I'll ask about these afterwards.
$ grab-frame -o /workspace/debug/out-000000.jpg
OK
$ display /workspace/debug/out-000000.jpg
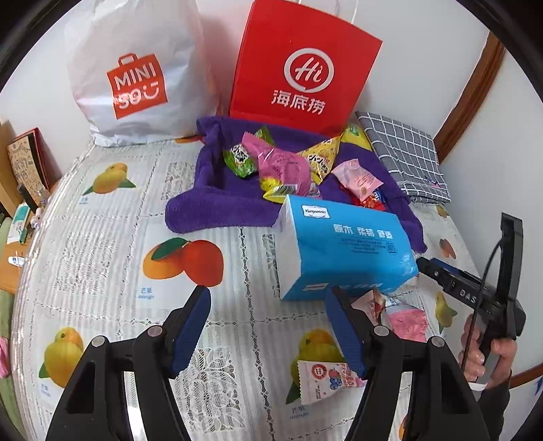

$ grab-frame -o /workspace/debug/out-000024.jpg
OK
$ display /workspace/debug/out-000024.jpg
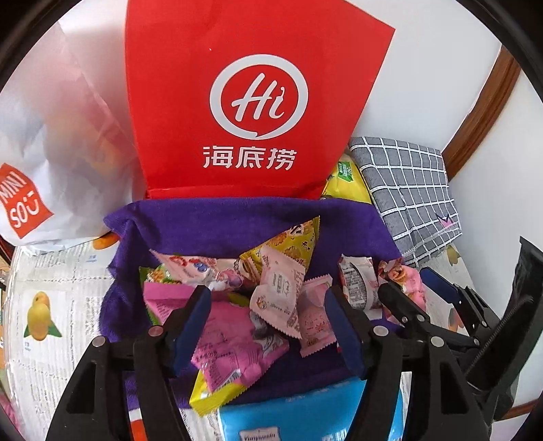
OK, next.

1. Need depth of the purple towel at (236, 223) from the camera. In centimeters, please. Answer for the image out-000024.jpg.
The depth is 24.9 cm.
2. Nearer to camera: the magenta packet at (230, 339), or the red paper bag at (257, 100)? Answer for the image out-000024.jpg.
The magenta packet is closest.
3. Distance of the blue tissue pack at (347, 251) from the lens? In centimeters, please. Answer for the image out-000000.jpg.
It's 17.6 cm away.
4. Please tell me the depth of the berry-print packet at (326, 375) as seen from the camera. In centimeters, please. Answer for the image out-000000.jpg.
About 13.2 cm.
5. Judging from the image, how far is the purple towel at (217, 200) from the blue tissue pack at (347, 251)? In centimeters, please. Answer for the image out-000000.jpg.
About 13.4 cm apart.
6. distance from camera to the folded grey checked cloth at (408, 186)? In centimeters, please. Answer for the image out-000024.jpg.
I'd estimate 33.6 cm.
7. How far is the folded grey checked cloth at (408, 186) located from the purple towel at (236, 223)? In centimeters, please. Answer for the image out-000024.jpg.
The distance is about 32.2 cm.
